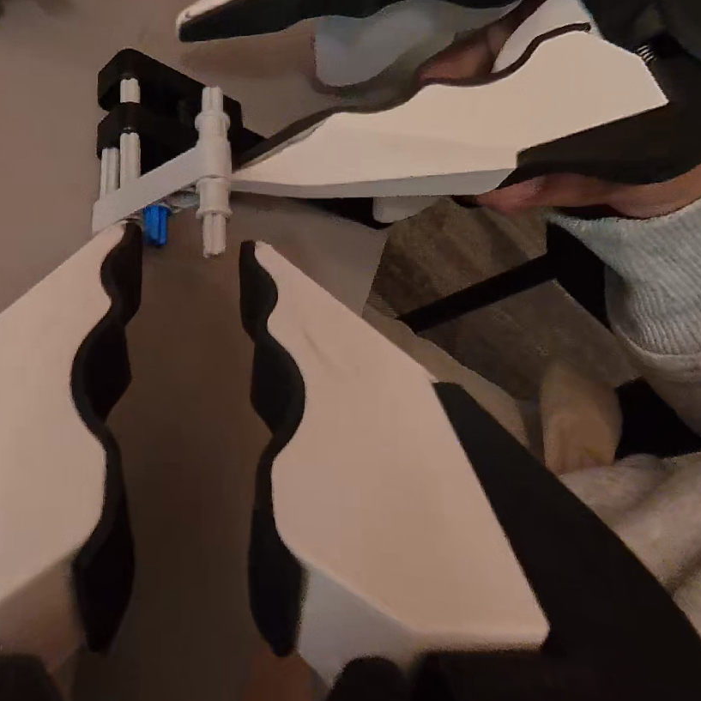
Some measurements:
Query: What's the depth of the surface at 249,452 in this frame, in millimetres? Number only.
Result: 166
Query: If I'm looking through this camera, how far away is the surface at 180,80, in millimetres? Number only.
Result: 160
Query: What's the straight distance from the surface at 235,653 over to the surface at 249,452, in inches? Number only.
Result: 1.7
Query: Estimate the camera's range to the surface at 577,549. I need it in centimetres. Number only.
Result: 8.0
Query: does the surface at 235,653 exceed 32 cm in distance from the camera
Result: Nope
